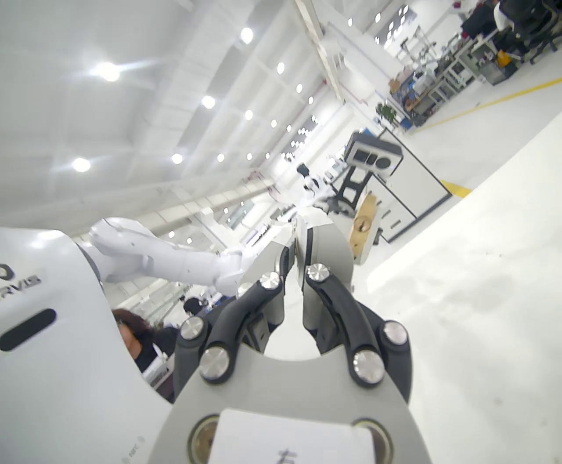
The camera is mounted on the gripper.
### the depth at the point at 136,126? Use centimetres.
307.7 centimetres

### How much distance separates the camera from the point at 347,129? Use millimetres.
5567 millimetres

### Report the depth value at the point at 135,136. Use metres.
3.178 metres

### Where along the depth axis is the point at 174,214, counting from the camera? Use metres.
4.909 metres

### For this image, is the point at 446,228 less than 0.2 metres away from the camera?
nope

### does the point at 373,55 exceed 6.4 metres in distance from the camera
nope

